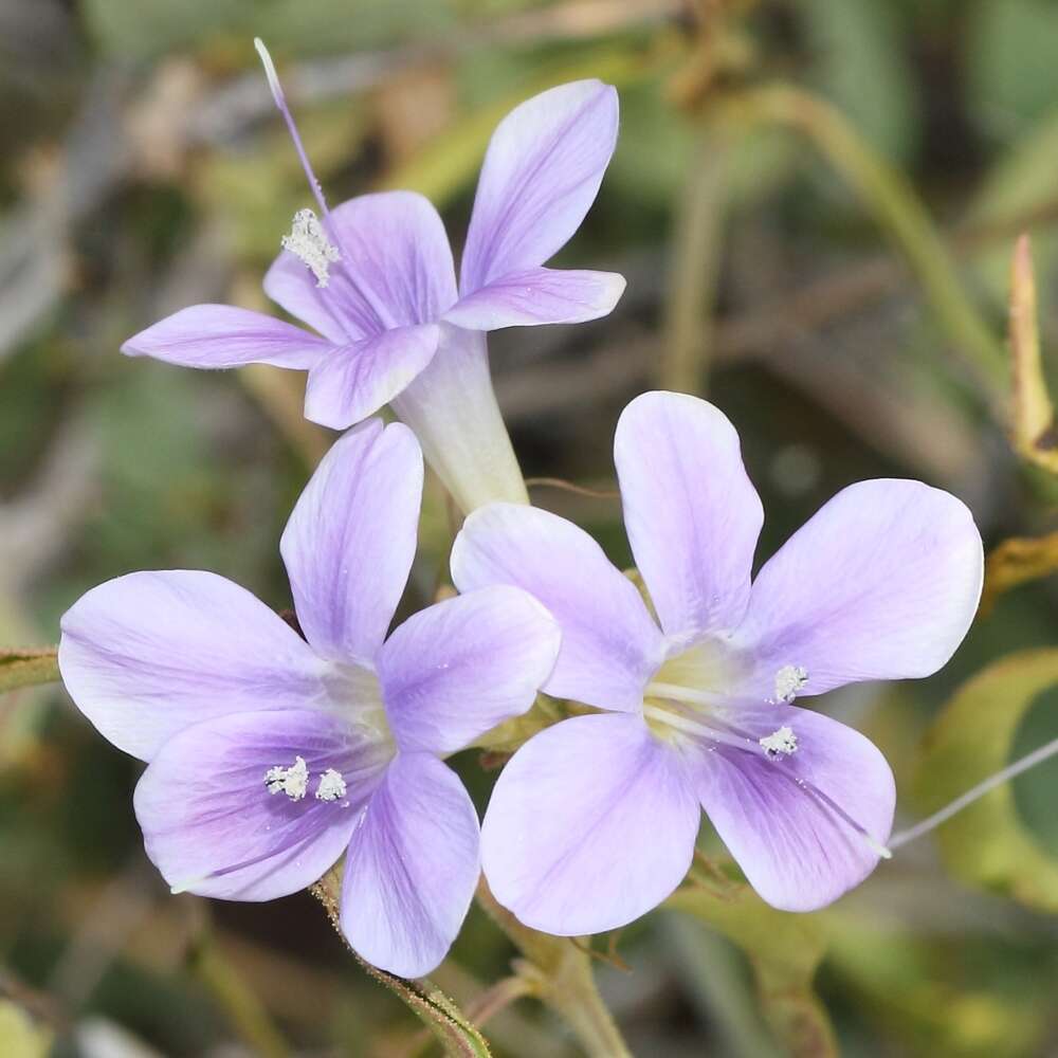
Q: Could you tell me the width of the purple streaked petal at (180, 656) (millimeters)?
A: I'd put it at 13 millimeters.
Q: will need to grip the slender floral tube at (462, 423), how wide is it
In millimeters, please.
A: About 6 millimeters.
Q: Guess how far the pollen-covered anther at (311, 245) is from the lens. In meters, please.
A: Roughly 0.155 meters from the viewpoint.
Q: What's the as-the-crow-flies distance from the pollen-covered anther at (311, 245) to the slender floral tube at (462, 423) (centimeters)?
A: It's about 1.7 centimeters.
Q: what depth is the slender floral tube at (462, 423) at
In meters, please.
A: Depth: 0.152 meters.
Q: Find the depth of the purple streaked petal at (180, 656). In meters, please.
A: 0.140 meters or so.
